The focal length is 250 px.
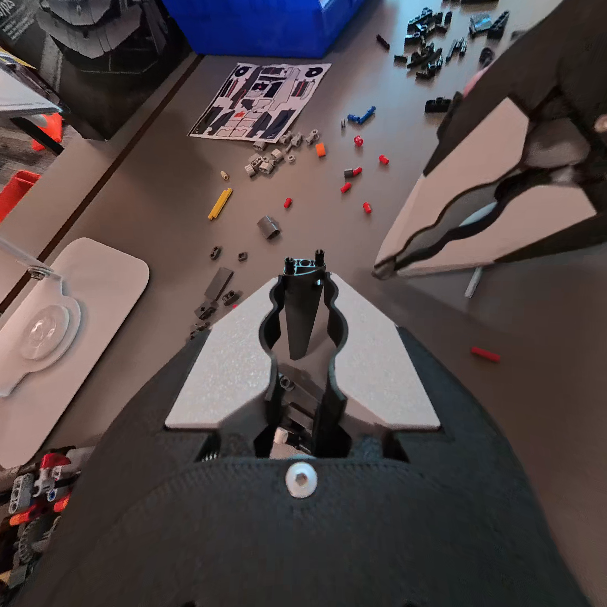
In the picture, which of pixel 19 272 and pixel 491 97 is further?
pixel 19 272

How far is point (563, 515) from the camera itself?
0.439ft

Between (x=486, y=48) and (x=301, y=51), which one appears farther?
(x=301, y=51)

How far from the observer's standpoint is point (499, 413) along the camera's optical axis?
0.156 m

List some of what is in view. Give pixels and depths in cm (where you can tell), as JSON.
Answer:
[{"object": "grey connector", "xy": [268, 226], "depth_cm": 25.1}, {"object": "sticker sheet", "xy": [259, 101], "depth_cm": 34.4}, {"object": "yellow axle", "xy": [220, 203], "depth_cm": 28.5}, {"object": "part-built model", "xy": [33, 492]}, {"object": "dark grey tapered Lego panel", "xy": [300, 315], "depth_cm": 16.0}]

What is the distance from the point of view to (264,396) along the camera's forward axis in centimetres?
7.0

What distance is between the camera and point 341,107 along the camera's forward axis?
0.975 ft

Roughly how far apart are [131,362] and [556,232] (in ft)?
1.059

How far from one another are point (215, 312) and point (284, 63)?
377 millimetres

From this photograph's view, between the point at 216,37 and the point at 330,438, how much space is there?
572mm

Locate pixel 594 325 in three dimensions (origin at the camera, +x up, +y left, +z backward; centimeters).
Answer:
(-1.4, -18.3, -16.0)

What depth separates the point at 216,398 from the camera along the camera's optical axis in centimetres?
6.9

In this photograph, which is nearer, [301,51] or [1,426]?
[1,426]

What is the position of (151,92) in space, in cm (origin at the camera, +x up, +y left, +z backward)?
(36.2, 26.0, -43.6)

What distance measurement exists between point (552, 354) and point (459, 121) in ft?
0.492

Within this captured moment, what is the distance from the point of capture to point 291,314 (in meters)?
0.160

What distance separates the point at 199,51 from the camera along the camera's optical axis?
438 mm

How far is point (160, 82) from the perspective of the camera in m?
0.441
